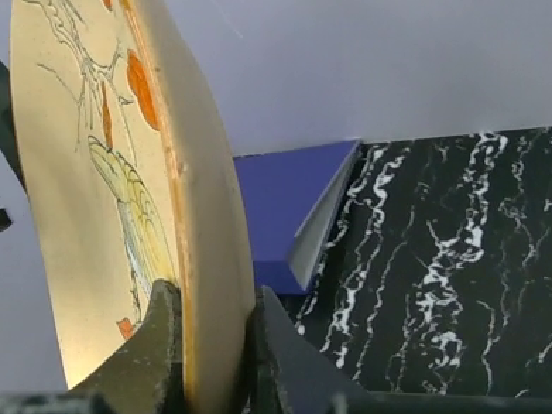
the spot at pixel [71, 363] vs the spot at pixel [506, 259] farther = spot at pixel [506, 259]
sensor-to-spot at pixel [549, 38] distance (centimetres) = 64.0
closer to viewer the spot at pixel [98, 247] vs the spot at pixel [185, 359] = spot at pixel [185, 359]
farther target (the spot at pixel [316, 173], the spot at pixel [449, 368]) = spot at pixel [316, 173]
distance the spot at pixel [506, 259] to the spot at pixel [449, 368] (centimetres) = 14.2
